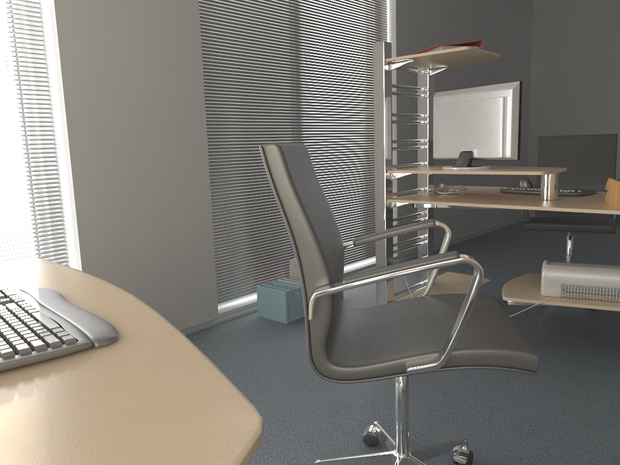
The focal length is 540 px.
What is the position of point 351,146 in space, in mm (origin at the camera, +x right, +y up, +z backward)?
(324, 675, -4200)

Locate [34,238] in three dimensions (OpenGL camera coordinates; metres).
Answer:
(-1.32, -0.03, -2.58)

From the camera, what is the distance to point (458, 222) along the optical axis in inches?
218

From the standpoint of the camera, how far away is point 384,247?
3.01 m

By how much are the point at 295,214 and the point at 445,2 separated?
4.45m

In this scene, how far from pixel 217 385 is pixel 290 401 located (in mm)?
1585

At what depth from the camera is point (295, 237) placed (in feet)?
4.23

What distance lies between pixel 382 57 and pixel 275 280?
5.35 ft

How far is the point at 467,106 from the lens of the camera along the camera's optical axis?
2.76 meters

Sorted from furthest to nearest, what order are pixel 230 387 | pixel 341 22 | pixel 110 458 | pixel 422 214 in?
pixel 341 22 → pixel 422 214 → pixel 230 387 → pixel 110 458

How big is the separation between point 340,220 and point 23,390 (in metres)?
3.53

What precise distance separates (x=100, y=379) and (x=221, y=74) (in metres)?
2.72

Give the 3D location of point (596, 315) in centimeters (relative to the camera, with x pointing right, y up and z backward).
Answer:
(168, -48, -315)

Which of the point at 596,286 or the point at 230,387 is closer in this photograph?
the point at 230,387

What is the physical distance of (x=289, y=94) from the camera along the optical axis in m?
3.64

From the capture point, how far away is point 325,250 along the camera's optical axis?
1.34m

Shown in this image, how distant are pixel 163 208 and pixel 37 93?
0.81 metres

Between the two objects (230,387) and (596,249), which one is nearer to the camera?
(230,387)

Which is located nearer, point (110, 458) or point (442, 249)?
point (110, 458)

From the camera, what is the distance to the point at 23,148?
2399mm

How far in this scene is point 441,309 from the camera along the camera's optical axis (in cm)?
159

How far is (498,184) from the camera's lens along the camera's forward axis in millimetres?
6244

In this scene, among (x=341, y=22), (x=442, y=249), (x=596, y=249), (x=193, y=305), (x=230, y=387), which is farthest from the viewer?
(x=596, y=249)
